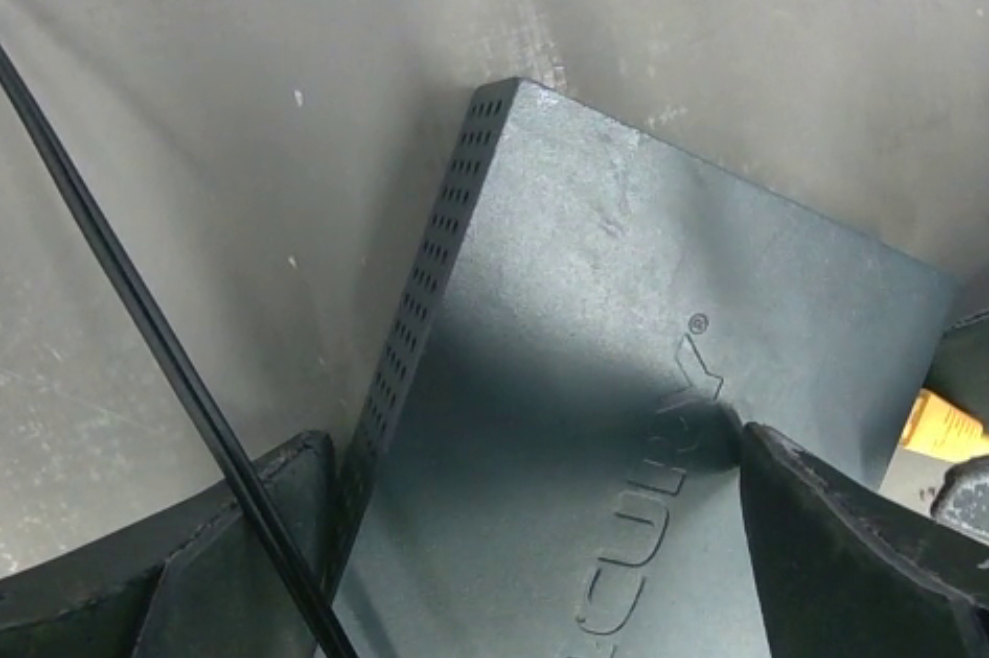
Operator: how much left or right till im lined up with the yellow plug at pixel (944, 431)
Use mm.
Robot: right 90 mm
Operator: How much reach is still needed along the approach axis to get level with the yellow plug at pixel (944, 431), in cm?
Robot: roughly 1.9 cm
